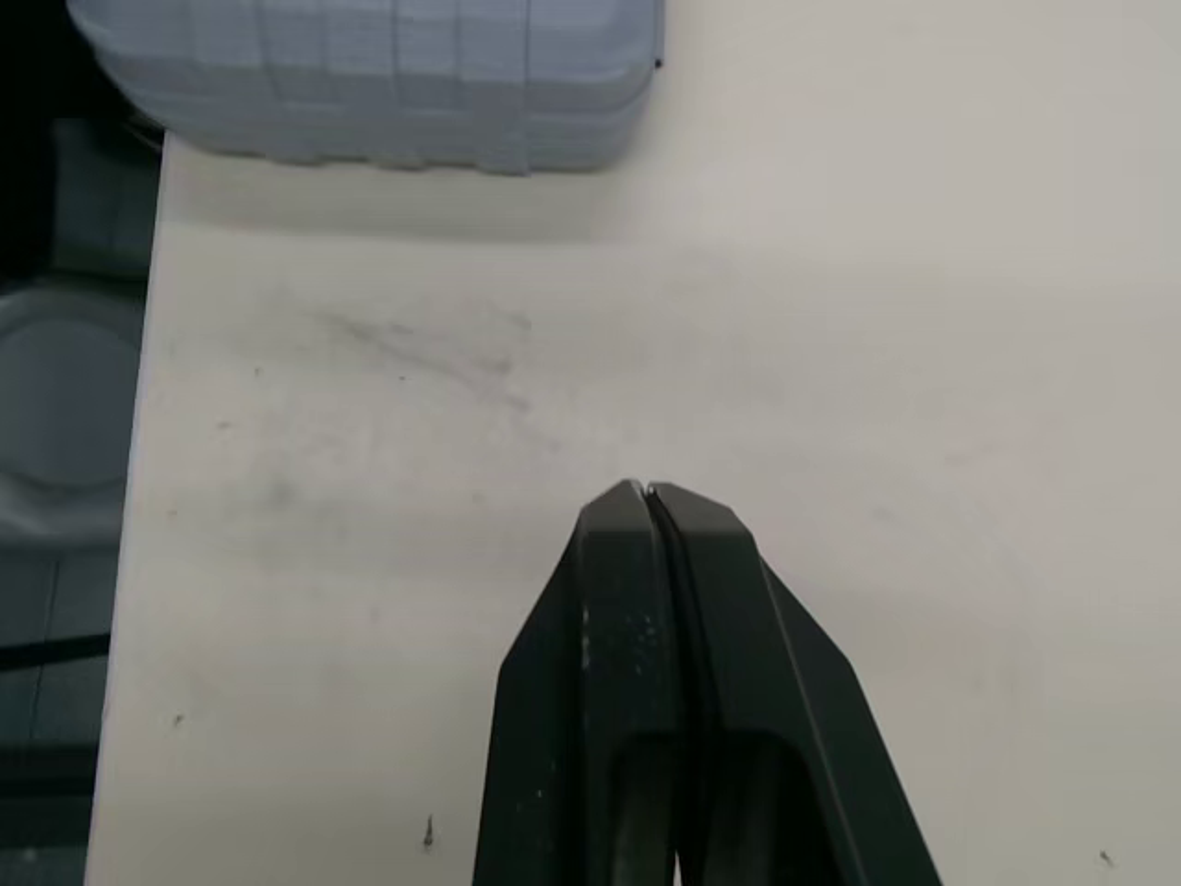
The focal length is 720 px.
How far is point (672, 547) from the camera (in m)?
0.074
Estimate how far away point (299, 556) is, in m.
0.166
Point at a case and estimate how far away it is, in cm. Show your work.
Pixel: (368, 72)
Edges: (119, 87), (648, 87)
Size in the image = 648 - 119 = 529 px
Real size ≈ 11.2 cm
Depth = focal length × real size / size in the image = 720 × 11.2 / 529 = 15.2 cm
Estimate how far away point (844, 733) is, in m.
0.061
